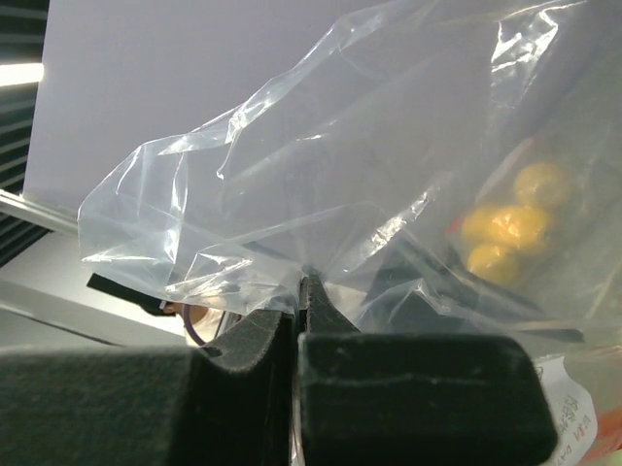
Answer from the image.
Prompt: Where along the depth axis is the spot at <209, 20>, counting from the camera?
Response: 61.8 cm

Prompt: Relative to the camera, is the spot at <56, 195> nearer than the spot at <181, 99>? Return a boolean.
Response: false

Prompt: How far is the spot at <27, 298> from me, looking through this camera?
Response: 306.2 cm

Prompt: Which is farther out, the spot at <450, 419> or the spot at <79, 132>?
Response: the spot at <79, 132>

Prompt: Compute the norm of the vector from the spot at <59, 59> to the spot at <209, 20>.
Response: 27.9 cm

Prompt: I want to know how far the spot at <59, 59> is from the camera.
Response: 65.8 cm

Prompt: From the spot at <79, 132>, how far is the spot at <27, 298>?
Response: 310.7 cm

